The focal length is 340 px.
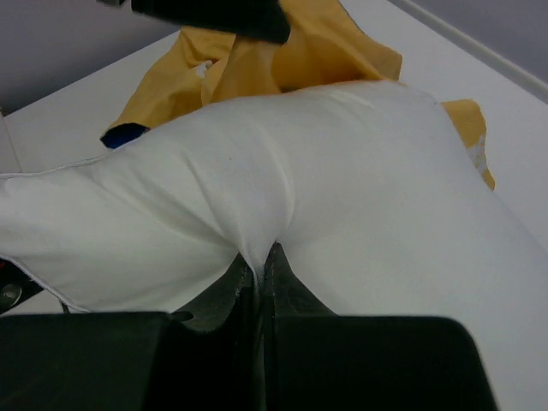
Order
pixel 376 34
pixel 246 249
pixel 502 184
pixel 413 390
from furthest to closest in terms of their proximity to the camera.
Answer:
pixel 376 34 > pixel 502 184 > pixel 246 249 > pixel 413 390

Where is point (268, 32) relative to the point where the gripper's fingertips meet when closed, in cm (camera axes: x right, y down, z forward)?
(0.1, -12.5, 5.3)

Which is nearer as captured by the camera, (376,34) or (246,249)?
(246,249)

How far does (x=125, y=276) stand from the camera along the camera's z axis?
0.146 meters

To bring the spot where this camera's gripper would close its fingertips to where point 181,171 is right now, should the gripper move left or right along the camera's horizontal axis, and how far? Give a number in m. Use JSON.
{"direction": "left", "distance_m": 0.036}

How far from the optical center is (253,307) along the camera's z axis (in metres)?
0.092

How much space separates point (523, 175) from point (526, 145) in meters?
0.051

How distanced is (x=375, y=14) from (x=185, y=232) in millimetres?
623

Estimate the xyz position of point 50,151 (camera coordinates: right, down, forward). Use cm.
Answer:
(-35.4, -8.8, 52.8)

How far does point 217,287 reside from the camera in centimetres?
9.6

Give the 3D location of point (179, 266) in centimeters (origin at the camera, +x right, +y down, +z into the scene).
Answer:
(-4.2, 2.6, 14.8)

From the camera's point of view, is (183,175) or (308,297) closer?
(308,297)

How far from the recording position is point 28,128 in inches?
21.90

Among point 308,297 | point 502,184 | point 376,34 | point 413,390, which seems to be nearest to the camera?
point 413,390

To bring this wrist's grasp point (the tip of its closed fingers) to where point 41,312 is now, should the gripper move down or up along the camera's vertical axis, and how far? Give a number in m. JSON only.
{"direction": "down", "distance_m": 0.106}

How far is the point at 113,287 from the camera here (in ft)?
0.484

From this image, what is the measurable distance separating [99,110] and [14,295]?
1.015ft

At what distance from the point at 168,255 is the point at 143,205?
0.024 meters

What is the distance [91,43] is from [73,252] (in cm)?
61.3

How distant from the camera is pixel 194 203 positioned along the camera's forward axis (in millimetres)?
142

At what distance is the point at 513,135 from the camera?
46.3cm

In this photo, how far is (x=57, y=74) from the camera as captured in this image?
609 mm

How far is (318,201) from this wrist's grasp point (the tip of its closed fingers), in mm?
39

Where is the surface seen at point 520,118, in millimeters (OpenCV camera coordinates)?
(347, -127, 475)

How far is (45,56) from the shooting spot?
0.579 meters

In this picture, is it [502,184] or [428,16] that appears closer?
[502,184]

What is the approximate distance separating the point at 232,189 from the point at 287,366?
11.9cm
